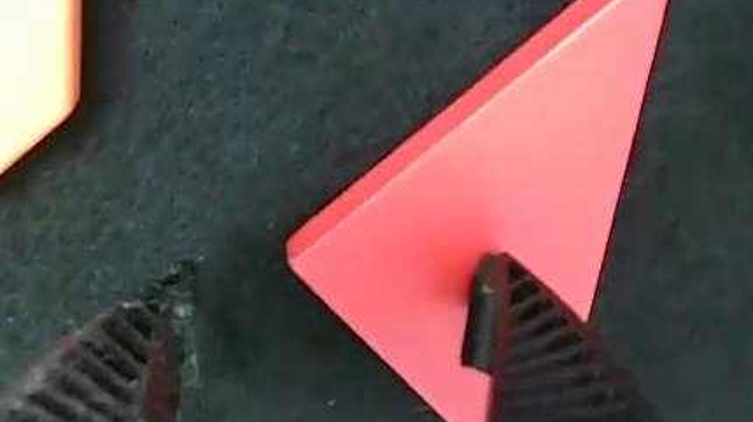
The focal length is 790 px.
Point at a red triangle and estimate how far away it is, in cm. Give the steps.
Pixel: (515, 170)
Opposite edges: (376, 350), (650, 69)
Apparent span = √((650 - 376)² + (350 - 69)²) = 392 px
Actual span ≈ 5.9 cm
Depth = focal length · actual span / apparent span = 790 · 5.9 / 392 = 11.9 cm
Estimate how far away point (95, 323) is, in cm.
10.9
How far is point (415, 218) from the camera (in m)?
0.120
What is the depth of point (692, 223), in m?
0.127
